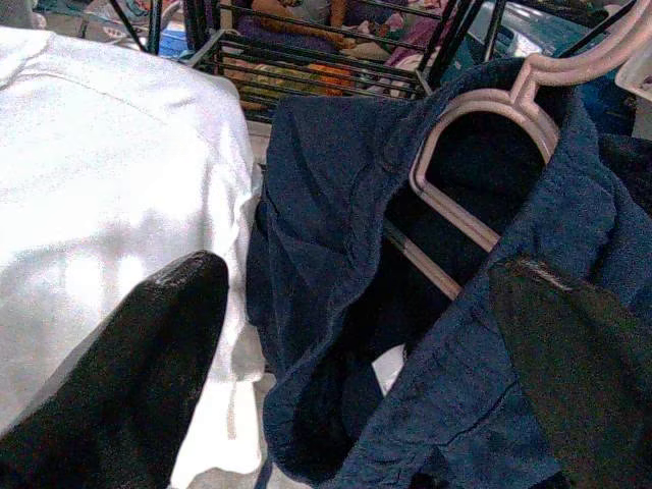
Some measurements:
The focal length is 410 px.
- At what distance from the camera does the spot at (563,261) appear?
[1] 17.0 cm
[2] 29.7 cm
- [1]
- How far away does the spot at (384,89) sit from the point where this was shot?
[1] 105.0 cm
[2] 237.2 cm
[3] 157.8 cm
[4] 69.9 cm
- [1]
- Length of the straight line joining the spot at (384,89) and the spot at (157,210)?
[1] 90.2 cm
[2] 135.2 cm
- [1]
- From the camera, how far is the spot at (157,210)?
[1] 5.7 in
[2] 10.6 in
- [2]
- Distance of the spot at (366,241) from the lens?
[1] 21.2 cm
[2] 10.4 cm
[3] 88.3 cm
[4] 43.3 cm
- [1]
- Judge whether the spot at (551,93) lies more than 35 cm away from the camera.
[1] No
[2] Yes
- [1]
